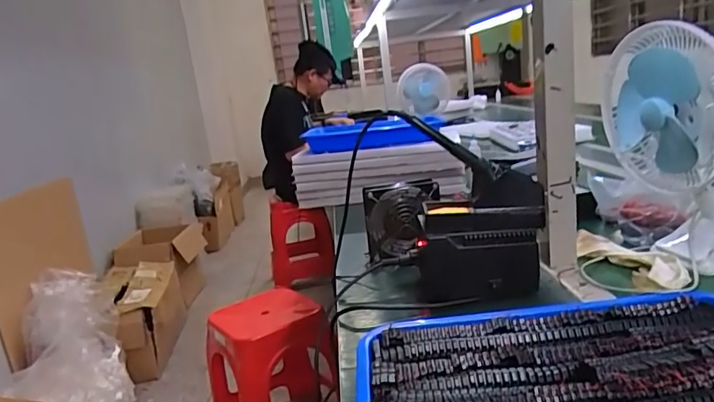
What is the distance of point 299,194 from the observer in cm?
138.3

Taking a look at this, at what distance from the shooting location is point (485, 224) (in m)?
0.654

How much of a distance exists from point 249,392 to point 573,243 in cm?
109.4

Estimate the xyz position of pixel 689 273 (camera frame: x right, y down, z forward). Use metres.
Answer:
(0.437, 0.094, 0.665)

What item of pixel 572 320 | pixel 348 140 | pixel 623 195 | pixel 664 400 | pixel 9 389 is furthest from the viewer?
pixel 9 389

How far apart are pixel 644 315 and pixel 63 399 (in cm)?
178.2

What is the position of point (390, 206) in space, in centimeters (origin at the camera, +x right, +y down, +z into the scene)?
(5.5, 1.0, 83.9)

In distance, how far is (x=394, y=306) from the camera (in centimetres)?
65.7

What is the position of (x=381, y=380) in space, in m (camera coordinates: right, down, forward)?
(0.020, 0.148, 0.425)

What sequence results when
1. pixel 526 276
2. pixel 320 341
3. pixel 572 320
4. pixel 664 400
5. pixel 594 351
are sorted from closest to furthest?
pixel 664 400
pixel 594 351
pixel 572 320
pixel 526 276
pixel 320 341

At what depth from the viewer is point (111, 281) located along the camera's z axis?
264.9 cm

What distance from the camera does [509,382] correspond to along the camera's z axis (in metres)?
0.396

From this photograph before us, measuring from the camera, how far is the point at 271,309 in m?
1.555

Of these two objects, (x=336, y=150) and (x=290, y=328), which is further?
(x=290, y=328)

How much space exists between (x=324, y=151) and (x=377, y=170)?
14.2 cm

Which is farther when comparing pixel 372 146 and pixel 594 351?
pixel 372 146

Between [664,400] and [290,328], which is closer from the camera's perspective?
[664,400]

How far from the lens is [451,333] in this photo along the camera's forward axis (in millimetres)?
470

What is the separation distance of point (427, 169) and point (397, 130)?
127 mm

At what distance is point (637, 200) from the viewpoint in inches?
32.22

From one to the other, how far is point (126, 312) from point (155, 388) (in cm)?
34.1

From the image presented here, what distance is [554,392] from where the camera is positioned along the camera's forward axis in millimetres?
371

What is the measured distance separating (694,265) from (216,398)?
146.8 centimetres
